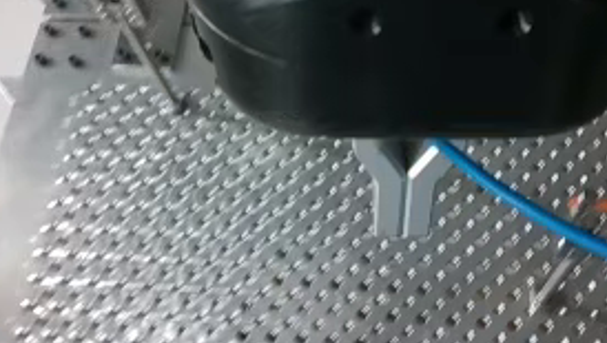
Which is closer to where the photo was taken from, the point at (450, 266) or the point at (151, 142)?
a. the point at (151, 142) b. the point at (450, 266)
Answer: b
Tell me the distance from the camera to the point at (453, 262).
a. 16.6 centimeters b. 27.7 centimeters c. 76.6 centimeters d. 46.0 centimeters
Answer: d
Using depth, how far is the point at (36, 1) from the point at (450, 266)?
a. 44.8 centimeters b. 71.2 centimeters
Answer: a
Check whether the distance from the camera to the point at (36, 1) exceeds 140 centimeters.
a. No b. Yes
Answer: a
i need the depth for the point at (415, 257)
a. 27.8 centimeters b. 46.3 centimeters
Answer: b
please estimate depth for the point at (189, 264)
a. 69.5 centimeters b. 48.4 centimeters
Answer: b
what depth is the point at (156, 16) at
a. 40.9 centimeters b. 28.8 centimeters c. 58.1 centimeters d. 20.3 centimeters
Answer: c
